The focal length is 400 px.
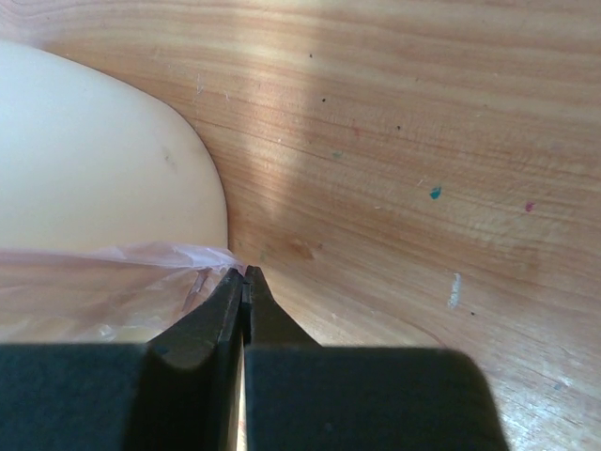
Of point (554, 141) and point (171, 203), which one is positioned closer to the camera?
point (554, 141)

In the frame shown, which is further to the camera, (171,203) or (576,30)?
(171,203)

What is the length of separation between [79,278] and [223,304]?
5.4cm

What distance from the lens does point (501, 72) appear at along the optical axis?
87 mm

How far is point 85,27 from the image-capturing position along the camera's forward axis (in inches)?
6.39

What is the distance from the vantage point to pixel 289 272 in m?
0.151

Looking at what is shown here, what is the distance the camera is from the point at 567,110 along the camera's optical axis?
0.084m

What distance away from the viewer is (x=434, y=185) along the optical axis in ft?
0.347

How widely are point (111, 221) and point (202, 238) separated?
0.110 feet

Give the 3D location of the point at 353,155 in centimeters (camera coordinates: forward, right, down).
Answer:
(11.5, 1.5, -2.0)

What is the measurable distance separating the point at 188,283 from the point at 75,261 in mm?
38

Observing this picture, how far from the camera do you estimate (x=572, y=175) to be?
0.088 metres

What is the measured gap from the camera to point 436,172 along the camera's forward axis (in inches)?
4.10

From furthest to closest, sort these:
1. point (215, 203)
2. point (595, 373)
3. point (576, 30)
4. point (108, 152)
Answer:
point (215, 203), point (108, 152), point (595, 373), point (576, 30)

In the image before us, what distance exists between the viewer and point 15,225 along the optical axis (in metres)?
0.108

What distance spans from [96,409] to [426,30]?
95mm

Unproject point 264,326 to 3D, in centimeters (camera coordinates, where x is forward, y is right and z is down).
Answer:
(8.8, -0.8, 2.2)

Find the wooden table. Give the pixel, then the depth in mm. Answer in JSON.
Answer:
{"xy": [450, 113], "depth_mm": 96}
